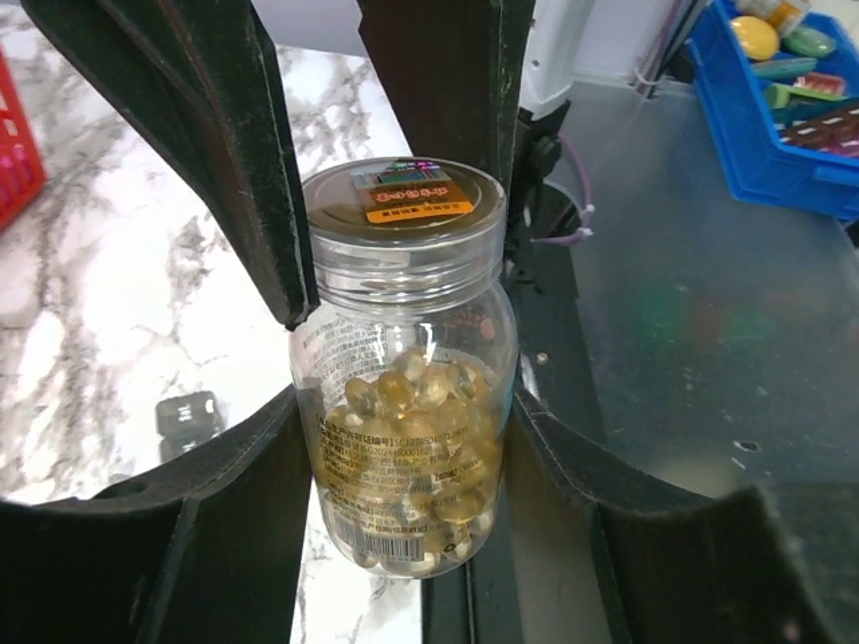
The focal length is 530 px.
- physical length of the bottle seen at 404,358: 10cm
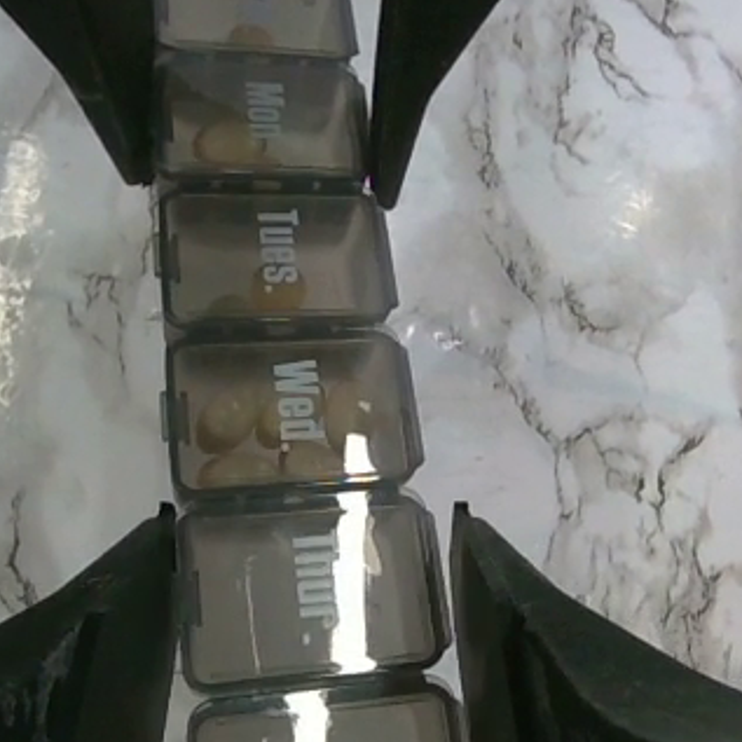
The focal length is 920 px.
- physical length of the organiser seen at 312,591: 4cm
